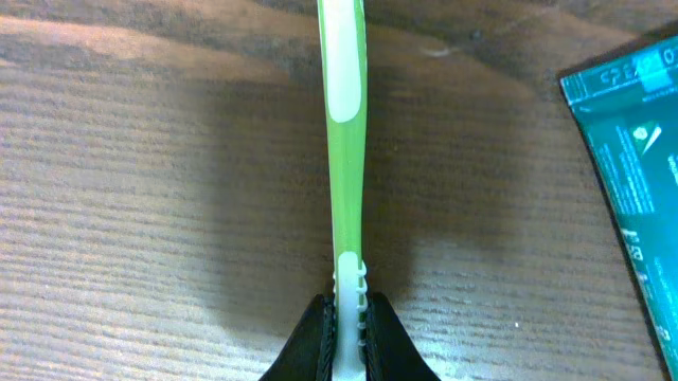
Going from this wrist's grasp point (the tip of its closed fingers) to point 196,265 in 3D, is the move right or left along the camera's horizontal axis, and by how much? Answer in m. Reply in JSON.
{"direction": "left", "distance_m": 0.041}

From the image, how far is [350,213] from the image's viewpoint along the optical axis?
87 millimetres

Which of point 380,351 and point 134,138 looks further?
point 134,138

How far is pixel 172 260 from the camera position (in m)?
0.099

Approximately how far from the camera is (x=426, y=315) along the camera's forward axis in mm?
97

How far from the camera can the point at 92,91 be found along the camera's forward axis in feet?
0.296

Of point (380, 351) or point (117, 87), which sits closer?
point (380, 351)

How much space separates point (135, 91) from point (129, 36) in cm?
1.4

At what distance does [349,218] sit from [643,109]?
0.227ft

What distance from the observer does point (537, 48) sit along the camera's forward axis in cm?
8.1

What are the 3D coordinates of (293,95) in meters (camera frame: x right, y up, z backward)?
(-0.012, 0.024, -0.087)

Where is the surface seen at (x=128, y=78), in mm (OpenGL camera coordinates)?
(-55, 29, -89)

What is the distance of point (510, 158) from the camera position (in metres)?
0.086

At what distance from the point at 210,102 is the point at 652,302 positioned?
119mm

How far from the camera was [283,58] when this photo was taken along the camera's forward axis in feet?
0.280

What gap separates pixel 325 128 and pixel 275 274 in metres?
0.043

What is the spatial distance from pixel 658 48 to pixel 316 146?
3.11 inches

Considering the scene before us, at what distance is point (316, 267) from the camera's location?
0.315 feet

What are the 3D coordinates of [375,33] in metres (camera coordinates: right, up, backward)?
(0.008, 0.038, -0.082)

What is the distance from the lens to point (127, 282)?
101 mm

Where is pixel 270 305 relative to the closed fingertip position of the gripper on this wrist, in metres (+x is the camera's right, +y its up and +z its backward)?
(-0.019, 0.000, -0.005)

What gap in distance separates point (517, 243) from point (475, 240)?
1.1cm

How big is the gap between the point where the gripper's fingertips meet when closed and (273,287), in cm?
2.0

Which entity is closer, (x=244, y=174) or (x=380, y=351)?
(x=380, y=351)

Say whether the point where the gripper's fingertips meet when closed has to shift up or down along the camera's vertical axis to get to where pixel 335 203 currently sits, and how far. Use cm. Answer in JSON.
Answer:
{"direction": "up", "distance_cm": 3.0}
